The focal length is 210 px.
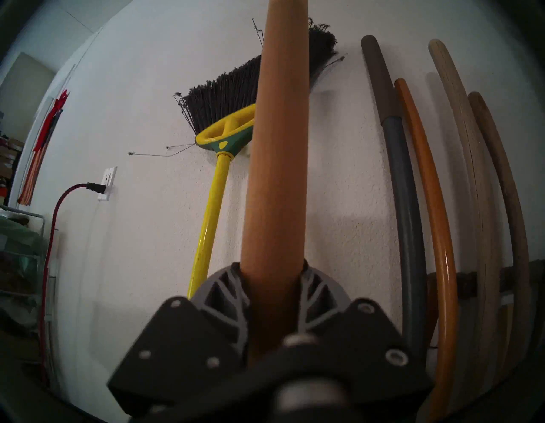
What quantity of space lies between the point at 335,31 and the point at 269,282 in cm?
60.0

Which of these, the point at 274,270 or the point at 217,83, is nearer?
the point at 274,270

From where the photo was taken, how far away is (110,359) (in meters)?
0.451

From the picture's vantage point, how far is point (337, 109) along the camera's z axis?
388 mm

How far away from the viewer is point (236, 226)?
1.329 feet

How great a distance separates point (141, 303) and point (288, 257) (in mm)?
519

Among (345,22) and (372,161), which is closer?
(372,161)

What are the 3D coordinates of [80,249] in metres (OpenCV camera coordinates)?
(-0.641, 0.143, 0.603)

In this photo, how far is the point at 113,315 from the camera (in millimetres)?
476

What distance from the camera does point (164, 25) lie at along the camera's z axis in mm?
803

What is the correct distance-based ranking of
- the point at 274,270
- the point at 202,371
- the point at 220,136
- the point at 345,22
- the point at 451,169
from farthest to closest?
the point at 345,22
the point at 220,136
the point at 451,169
the point at 274,270
the point at 202,371

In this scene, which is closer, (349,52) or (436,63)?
(436,63)

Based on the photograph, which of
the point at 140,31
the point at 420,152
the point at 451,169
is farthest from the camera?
the point at 140,31

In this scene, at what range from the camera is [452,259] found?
0.202 m

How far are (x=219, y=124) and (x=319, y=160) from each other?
0.681ft

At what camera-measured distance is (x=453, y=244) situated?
0.266 m

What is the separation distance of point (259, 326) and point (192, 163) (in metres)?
0.465

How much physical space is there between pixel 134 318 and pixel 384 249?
56.0 centimetres

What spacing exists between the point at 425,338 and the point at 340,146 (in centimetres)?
31.5

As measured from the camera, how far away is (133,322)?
0.445 metres

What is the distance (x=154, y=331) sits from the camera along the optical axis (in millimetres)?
63

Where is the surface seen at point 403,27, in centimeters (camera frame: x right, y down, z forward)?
(31.0, -41.5, 37.8)

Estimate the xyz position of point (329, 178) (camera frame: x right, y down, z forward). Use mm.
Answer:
(105, -51, 362)
